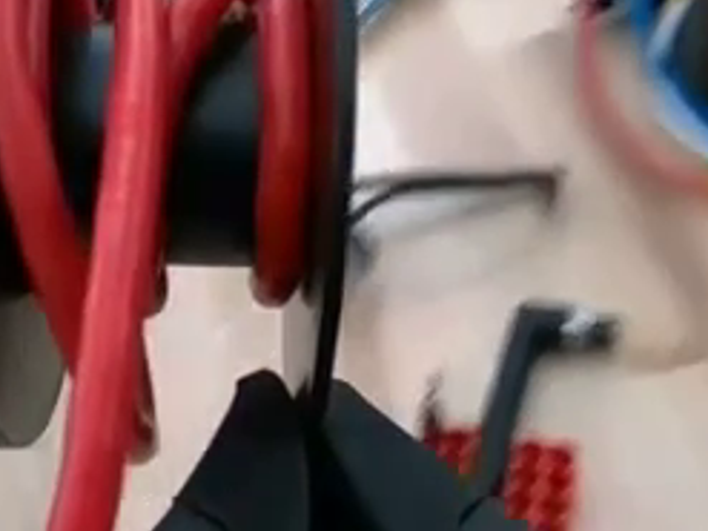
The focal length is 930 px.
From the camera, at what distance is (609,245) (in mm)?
340

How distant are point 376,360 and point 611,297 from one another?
8.0 cm

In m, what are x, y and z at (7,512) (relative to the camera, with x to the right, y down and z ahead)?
(-0.121, 0.086, 0.307)

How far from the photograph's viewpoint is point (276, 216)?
3.72 inches

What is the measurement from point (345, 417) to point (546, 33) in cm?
36.4

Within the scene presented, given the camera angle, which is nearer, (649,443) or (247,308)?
(649,443)

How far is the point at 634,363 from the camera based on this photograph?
30.6 cm

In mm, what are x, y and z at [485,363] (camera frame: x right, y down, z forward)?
(41, 32, 316)

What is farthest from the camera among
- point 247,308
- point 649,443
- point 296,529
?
point 247,308

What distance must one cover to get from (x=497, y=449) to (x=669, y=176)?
0.135 meters

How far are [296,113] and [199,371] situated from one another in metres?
0.253

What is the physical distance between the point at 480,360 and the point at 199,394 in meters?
0.097

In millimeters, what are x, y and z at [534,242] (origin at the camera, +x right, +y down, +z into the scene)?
(63, -8, 348)

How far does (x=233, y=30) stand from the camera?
10.0cm

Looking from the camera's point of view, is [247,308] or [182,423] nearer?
[182,423]

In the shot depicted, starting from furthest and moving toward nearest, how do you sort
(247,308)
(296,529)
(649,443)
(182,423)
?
(247,308) → (182,423) → (649,443) → (296,529)

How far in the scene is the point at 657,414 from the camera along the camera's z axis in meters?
0.293

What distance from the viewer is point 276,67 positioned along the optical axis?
0.304ft

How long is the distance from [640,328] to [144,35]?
25.5cm

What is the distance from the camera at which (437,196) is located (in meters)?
0.372

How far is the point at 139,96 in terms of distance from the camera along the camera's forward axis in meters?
0.085

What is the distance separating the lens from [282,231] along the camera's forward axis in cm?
9.5
